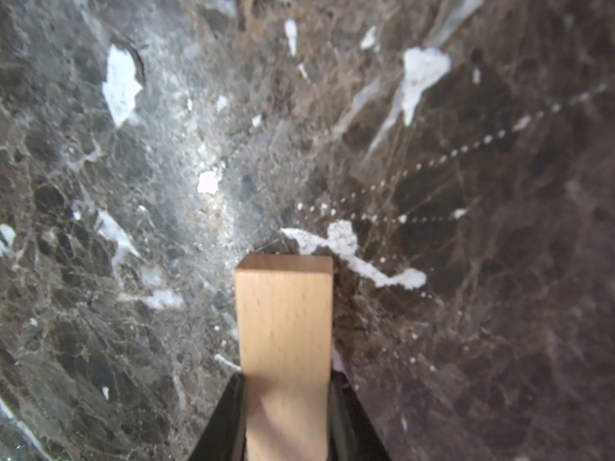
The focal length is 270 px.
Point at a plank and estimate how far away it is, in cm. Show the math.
Location: (282, 285)
Endpoints: (241, 364), (330, 364)
Apparent size = 330 − 241 = 89 px
True size ≈ 2.7 cm
Depth = focal length × true size ÷ apparent size = 270 × 2.7 ÷ 89 = 8.2 cm
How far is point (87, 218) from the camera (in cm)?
10.2
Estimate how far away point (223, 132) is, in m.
0.085
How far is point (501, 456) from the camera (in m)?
0.099
